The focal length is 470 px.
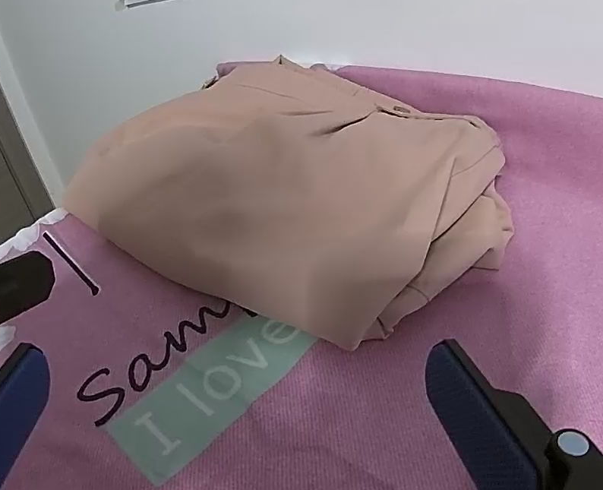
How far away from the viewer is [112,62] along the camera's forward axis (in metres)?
0.735

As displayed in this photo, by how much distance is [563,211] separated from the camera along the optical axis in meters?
0.286

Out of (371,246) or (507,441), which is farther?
(371,246)

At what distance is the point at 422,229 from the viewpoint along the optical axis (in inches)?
8.70

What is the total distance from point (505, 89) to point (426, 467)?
29.9 cm

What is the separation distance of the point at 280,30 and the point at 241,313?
13.46 inches

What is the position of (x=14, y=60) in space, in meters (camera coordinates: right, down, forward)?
(-0.786, -0.513, 1.058)

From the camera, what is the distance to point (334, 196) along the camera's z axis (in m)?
0.261

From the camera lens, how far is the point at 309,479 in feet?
0.594

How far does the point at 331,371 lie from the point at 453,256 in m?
0.083

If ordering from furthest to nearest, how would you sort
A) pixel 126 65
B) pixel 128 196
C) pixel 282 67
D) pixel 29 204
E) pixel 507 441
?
pixel 29 204 → pixel 126 65 → pixel 282 67 → pixel 128 196 → pixel 507 441

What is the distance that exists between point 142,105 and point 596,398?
76.9 cm

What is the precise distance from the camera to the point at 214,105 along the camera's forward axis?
44.2 cm

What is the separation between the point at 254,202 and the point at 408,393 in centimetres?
13.8

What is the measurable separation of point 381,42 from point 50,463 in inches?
16.63

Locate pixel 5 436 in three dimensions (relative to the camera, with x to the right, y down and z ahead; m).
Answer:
(-0.057, 0.040, 0.075)

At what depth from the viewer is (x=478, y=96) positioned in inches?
14.28

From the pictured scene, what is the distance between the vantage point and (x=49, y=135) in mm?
1147

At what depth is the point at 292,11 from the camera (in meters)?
0.453

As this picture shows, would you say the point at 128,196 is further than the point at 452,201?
Yes

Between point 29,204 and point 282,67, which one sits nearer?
point 282,67

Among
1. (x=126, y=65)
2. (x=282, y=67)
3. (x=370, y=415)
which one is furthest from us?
(x=126, y=65)

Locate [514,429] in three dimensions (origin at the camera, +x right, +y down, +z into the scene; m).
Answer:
(0.042, 0.035, 0.079)
